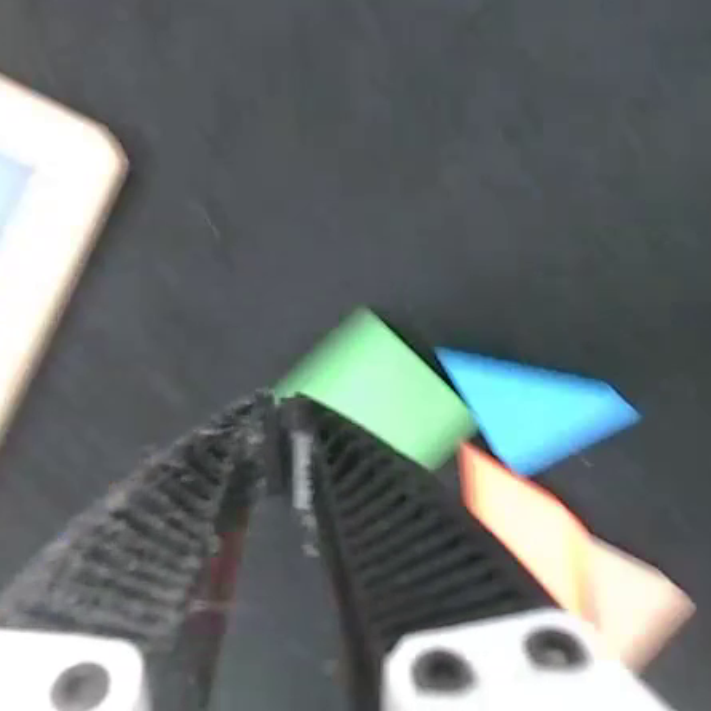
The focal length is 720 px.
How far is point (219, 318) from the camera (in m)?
0.18
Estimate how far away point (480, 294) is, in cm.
18.6
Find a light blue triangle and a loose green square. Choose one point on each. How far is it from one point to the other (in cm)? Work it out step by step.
Light blue triangle: pixel (531, 408), depth ≈ 18.3 cm
Loose green square: pixel (379, 384), depth ≈ 17.6 cm
Gap across the image ≈ 3.9 cm
Depth gap = 18.3 - 17.6 = 0.7 cm
Total distance = √(gap across the image² + depth gap²) = √(3.9² + 0.7²) = 4.0 cm
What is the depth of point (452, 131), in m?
0.18
